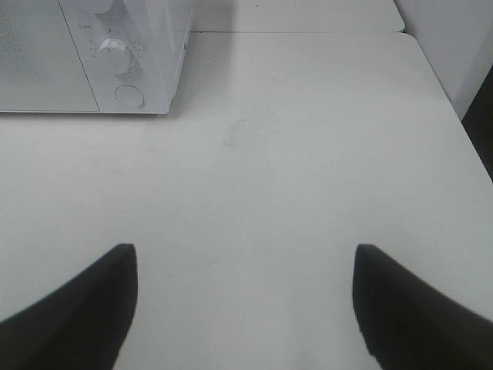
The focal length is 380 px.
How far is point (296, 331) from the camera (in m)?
0.339
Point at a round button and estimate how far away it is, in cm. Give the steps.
Position in the image: (129, 95)
Endpoints: (115, 96), (142, 96)
Span in the image = 142 − 115 = 27 px
Actual span ≈ 3.5 cm
Depth = focal length × actual span ÷ span in the image = 380 × 3.5 ÷ 27 = 49.3 cm
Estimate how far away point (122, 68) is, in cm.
44.7
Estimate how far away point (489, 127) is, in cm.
55.5
